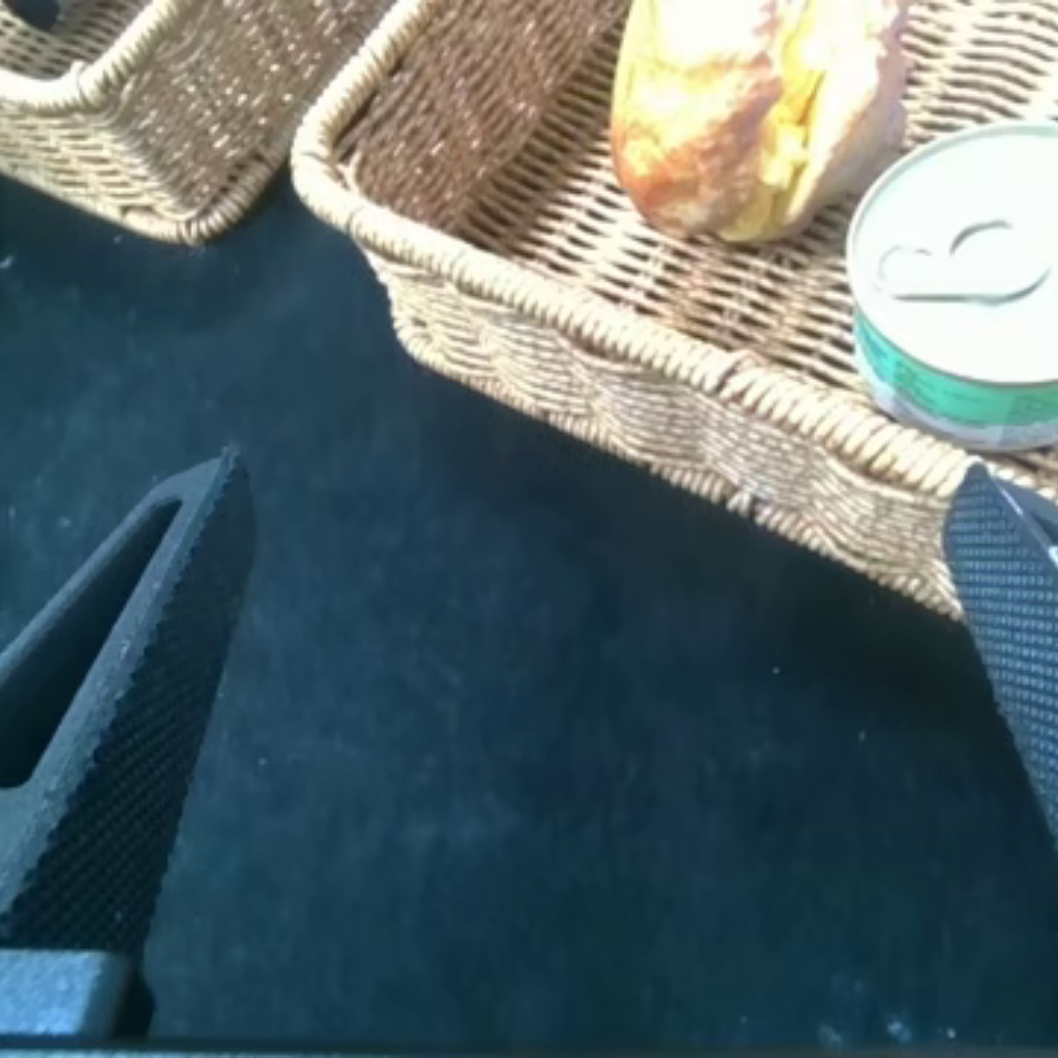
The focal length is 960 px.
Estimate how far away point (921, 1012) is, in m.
0.189
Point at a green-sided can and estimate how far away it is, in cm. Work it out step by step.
Pixel: (1027, 230)
Edge pixels: (1024, 124), (1024, 448)
Size in pixels = 448 - 124 = 324 px
True size: about 7.0 cm
Distance = focal length * true size / size in pixels = 960 * 7.0 / 324 = 20.7 cm
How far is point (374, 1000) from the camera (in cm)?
21.8
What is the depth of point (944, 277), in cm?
20.1
